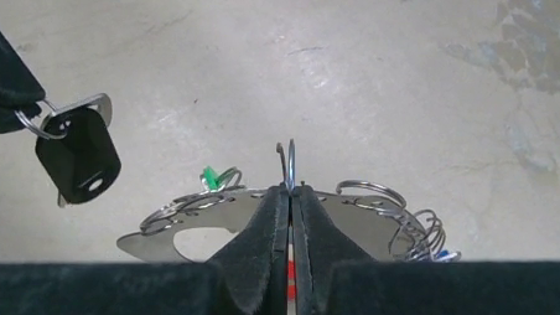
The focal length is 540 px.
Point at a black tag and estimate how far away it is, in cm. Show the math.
Pixel: (78, 158)
Endpoints: (46, 170), (110, 138)
Size in the image = √((110 − 46)² + (170 − 138)²) = 72 px
Actual size ≈ 2.0 cm
Distance from the camera = focal length × actual size / size in the image = 540 × 2.0 / 72 = 15.0 cm
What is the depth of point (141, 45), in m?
0.420
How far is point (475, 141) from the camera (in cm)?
39.1
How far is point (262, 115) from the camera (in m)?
0.396
